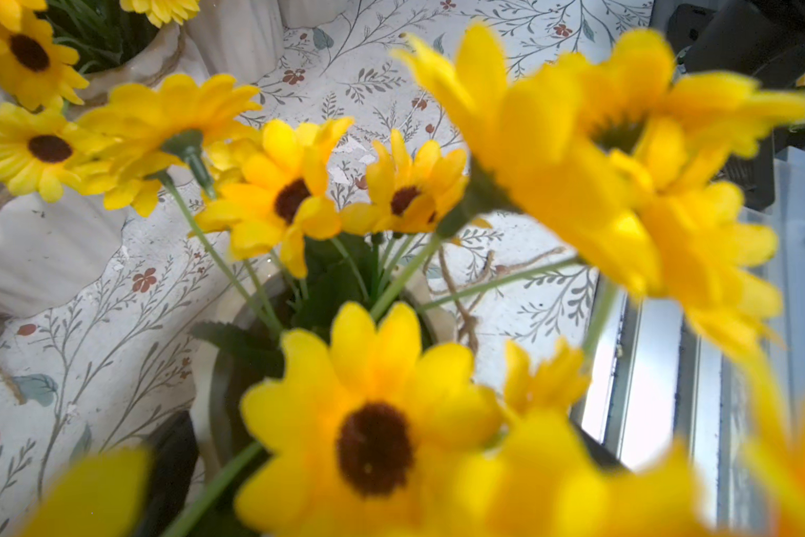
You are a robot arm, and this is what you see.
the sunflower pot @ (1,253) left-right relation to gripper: left
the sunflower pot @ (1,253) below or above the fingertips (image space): above
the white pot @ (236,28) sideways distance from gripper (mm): 90 to the left
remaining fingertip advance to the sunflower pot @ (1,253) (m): 0.073
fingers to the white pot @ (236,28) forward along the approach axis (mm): 212
